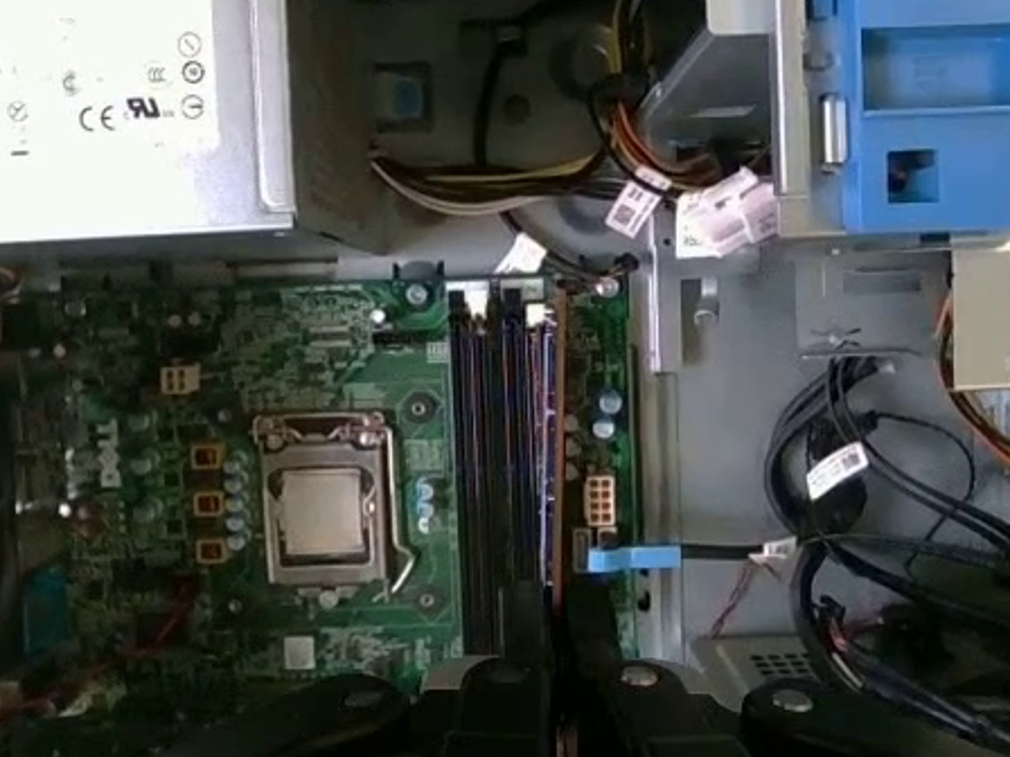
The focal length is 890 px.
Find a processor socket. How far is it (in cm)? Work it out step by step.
Location: (330, 462)
Edge pixels: (324, 413), (343, 584)
Span in pixels = √((343 - 324)² + (584 - 413)²) = 172 px
Real span ≈ 6.6 cm
Distance = focal length · real span / span in pixels = 890 · 6.6 / 172 = 34.2 cm
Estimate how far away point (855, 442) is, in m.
0.316
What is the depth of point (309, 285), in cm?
34.0
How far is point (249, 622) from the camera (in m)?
0.348
